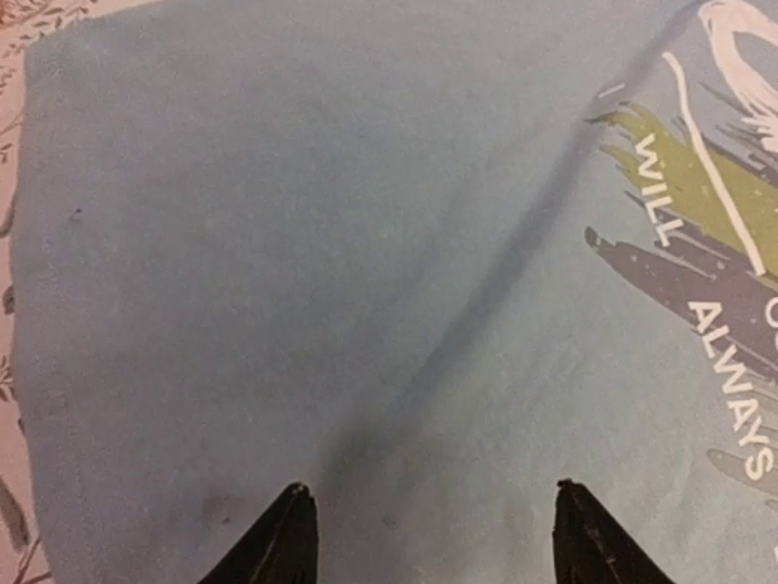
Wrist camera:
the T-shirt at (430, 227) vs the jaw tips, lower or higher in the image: higher
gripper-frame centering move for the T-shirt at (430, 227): left 0.2 centimeters, then up 2.4 centimeters
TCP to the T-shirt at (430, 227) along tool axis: 8.6 centimeters
